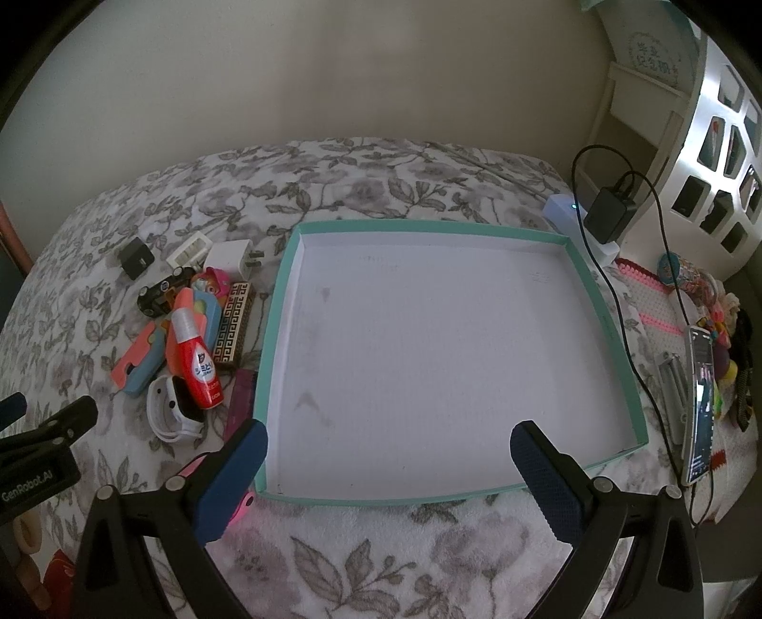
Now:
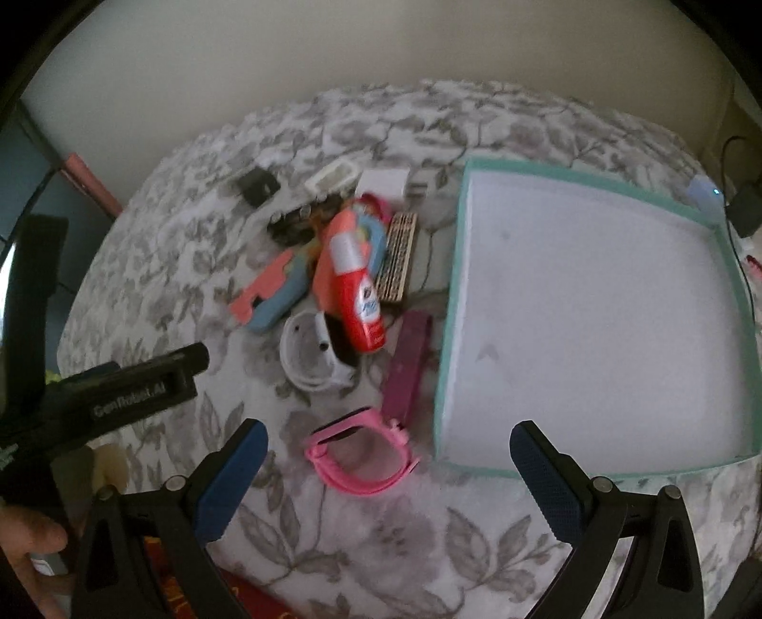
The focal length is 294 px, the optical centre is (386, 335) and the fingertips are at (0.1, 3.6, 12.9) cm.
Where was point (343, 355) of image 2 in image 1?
[188, 412]
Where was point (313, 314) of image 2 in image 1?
[166, 378]
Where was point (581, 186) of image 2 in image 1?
[411, 233]
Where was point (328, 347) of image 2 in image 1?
[175, 405]
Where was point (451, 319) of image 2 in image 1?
[265, 376]
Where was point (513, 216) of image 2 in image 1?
[335, 273]
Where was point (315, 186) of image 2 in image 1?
[175, 261]
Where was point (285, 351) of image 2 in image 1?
[150, 411]
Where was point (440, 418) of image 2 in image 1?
[265, 460]
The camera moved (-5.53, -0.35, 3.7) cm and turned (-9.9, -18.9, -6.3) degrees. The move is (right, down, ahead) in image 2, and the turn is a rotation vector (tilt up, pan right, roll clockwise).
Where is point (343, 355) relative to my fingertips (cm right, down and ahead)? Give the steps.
Same point in image 1: (188, 412)
Lens distortion: too large to triangulate
Depth by eye ≈ 17.7 cm
Right of the camera = (x - centre x) · depth / focal length = (343 - 386) · 17.7 / 294 = -2.6 cm
Down from the camera = (y - centre y) · depth / focal length = (355 - 335) · 17.7 / 294 = 1.2 cm
Offset = (right, down, depth) - fingertips = (-2.6, 1.2, 17.7) - (0.1, 3.6, 12.9) = (-2.7, -2.4, 4.8) cm
Between the fingers? no
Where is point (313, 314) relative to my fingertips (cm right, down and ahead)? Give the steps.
Same point in image 1: (166, 378)
Lens distortion: too large to triangulate
Depth by eye ≈ 19.6 cm
Right of the camera = (x - centre x) · depth / focal length = (313 - 386) · 19.6 / 294 = -4.9 cm
Down from the camera = (y - centre y) · depth / focal length = (314 - 335) · 19.6 / 294 = -1.4 cm
Offset = (right, down, depth) - fingertips = (-4.9, -1.4, 19.6) - (0.1, 3.6, 12.9) = (-5.0, -5.0, 6.7) cm
Between the fingers? no
